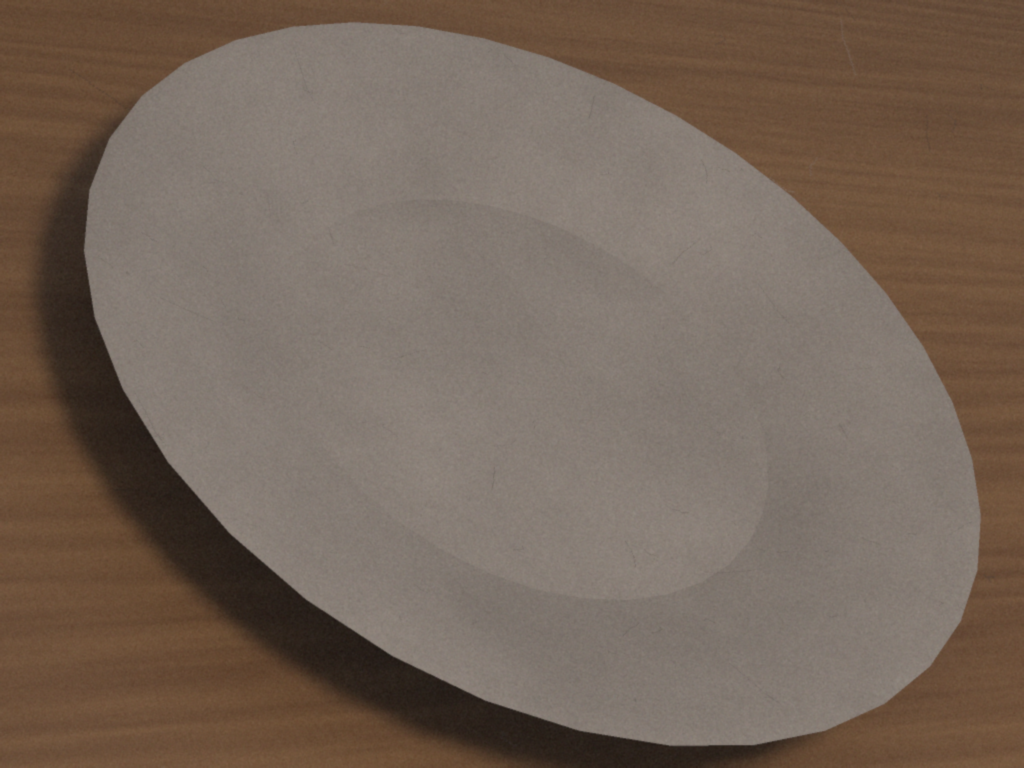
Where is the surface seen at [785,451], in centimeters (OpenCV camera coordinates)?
(5.6, 1.4, 39.3)

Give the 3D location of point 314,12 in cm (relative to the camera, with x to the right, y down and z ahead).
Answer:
(-4.5, -8.5, 44.4)

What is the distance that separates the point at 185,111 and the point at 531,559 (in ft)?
0.362

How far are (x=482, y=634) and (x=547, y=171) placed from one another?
0.451 feet

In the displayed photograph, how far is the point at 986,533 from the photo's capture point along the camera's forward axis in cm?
41.1

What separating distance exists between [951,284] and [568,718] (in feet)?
0.691

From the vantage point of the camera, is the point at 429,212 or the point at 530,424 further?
the point at 429,212

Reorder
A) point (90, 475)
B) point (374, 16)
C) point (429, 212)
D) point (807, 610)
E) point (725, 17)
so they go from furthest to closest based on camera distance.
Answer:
point (725, 17)
point (374, 16)
point (429, 212)
point (807, 610)
point (90, 475)

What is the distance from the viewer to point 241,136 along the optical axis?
0.380 metres

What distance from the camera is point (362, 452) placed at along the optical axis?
13.66 inches

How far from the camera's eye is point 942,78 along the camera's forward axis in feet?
1.793

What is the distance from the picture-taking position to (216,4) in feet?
1.412

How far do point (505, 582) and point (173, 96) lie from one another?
116 mm

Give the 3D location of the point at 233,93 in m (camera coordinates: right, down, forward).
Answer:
(-0.055, -0.058, 0.384)

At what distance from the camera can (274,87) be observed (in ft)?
1.286

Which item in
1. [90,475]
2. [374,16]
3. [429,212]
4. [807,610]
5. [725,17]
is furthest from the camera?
[725,17]

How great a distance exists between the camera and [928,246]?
1.579ft

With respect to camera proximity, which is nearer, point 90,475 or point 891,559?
point 90,475

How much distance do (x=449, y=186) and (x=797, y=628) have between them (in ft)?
0.406

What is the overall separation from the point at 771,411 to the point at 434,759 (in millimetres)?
124

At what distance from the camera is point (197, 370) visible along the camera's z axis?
0.331 m

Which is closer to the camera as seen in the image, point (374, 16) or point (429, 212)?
point (429, 212)

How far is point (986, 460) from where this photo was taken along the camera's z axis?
1.407 ft
